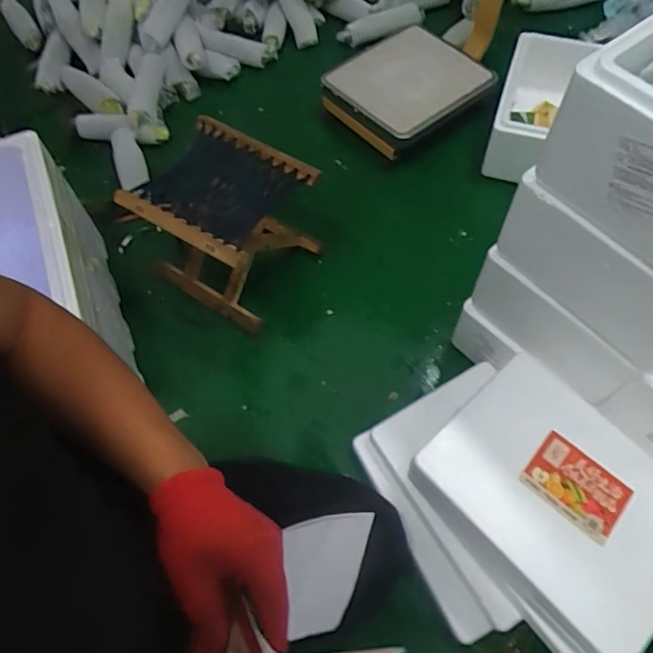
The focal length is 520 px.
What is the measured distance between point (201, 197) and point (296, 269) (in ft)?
0.841

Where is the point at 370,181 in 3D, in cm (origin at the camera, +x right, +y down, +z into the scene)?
(10.5, -34.6, 124.8)

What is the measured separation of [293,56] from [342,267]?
28.18 inches

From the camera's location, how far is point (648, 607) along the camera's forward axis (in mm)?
642

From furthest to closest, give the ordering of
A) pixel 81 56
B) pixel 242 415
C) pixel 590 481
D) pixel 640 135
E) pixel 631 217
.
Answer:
pixel 81 56
pixel 242 415
pixel 590 481
pixel 631 217
pixel 640 135

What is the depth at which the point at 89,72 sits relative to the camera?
1.372 meters

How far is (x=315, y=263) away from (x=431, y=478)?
55.2 cm

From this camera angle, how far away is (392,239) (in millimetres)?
1174

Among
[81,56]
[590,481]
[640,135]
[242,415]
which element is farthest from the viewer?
[81,56]

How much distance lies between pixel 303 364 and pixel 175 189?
1.328ft

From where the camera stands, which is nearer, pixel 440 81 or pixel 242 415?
pixel 242 415

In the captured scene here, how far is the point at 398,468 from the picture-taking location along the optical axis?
85.1 centimetres

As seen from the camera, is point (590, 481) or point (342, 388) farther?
point (342, 388)

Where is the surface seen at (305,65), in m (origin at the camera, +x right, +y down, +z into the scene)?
(-0.057, -0.718, 1.434)

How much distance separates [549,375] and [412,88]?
0.779 metres

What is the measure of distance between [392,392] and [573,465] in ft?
1.094

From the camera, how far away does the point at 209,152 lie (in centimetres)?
99.1

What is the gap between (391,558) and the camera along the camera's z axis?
32.96 inches

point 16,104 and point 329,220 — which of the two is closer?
point 329,220

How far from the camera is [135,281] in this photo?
1.110 metres

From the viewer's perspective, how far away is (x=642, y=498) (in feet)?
2.320

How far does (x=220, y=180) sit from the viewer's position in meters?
0.946

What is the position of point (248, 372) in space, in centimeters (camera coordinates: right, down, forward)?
(-15.1, 8.9, 101.0)
